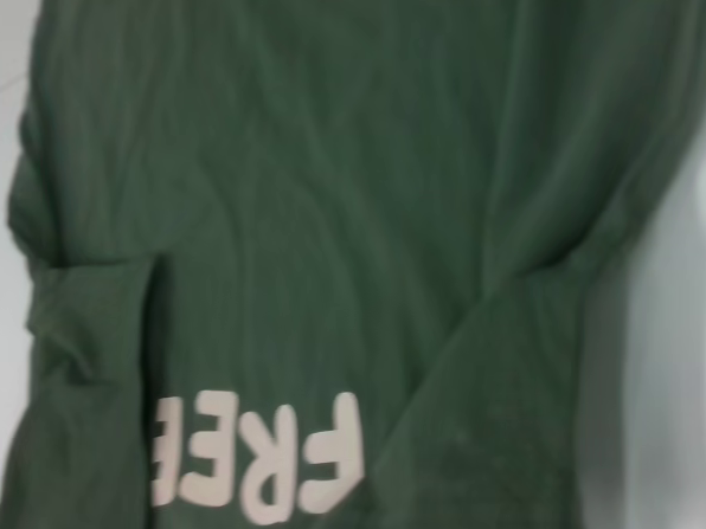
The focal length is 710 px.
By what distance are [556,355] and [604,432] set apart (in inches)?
1.19

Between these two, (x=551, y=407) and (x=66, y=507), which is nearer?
(x=551, y=407)

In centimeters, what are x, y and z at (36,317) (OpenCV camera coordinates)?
(-20.0, 3.4, 45.6)

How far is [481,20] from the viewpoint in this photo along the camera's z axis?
29.5 cm

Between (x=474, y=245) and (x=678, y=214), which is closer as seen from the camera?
(x=678, y=214)

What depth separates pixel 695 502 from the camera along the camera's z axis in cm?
20.9

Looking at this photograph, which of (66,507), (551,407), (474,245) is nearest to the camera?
(551,407)

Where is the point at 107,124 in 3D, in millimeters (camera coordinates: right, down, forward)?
(-161, -92, 475)

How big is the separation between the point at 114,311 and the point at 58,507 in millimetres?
112

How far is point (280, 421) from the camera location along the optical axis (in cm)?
31.8

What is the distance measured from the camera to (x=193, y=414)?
358mm

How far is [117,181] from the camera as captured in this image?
0.452 m

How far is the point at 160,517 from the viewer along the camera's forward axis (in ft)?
1.171

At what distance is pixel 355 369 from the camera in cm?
29.6

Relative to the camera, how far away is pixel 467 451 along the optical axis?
225 mm

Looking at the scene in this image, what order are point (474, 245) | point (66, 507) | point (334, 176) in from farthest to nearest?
point (66, 507)
point (334, 176)
point (474, 245)

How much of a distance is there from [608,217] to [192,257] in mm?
229

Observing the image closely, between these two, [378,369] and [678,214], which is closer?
[678,214]

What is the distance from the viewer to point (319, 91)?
35.0 centimetres

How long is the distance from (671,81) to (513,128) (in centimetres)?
5.1

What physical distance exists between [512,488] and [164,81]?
33.1 cm

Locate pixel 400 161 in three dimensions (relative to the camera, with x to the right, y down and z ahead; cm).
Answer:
(2.0, -4.4, 30.6)

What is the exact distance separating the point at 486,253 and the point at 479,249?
0.028 m
